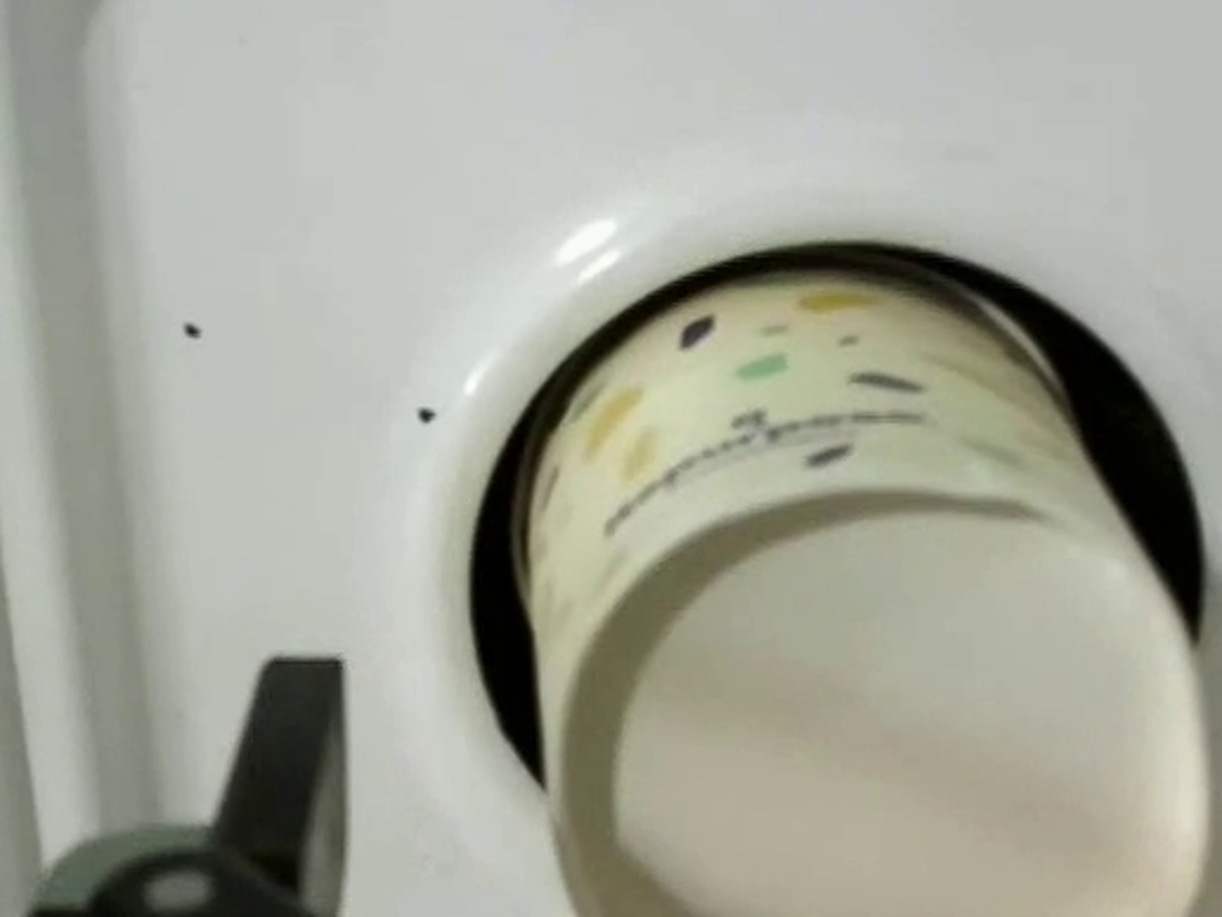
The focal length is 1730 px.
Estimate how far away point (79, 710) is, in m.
0.250
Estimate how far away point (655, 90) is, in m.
0.224
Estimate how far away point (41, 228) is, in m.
0.230
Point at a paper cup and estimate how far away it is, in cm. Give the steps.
Pixel: (871, 698)
Opposite edges: (544, 719), (1186, 638)
Span in the image = √((1186 - 544)² + (719 - 638)²) = 647 px
Physical span ≈ 5.7 cm
Distance from the camera = focal length · physical span / span in the image = 1730 · 5.7 / 647 = 15.2 cm
